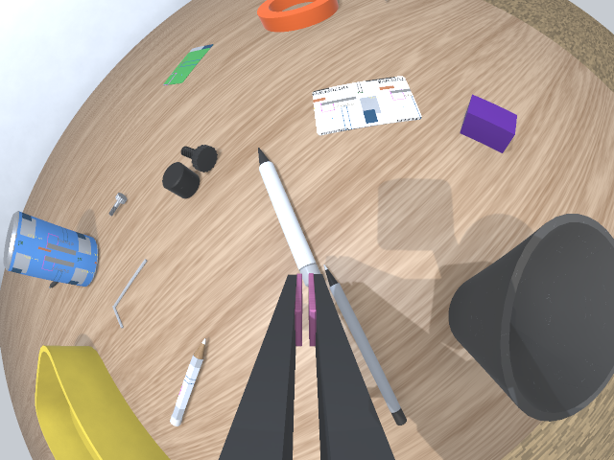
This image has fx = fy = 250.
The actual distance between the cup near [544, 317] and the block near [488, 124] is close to 12.8 cm.
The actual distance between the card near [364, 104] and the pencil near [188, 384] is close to 26.6 cm.
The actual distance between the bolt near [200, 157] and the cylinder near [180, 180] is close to 2.6 cm.
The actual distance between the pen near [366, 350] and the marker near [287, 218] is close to 9.7 cm.
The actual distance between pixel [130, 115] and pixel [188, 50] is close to 14.5 cm.
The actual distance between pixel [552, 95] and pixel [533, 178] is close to 12.0 cm.
